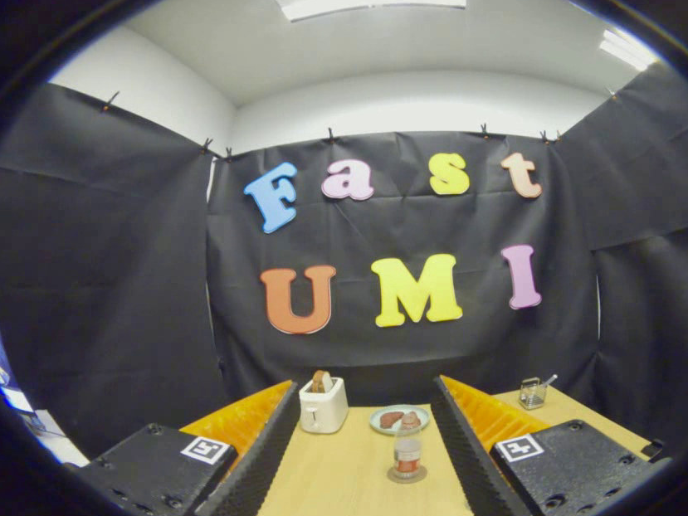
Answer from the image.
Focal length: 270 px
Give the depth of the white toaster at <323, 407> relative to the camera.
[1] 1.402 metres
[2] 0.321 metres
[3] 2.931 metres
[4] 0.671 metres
4
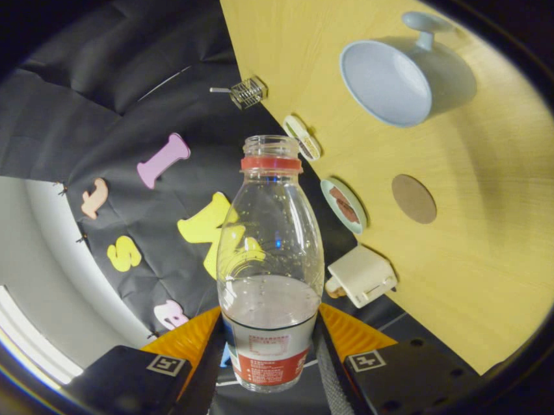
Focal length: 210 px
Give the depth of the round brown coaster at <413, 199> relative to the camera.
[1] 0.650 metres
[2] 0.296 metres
2
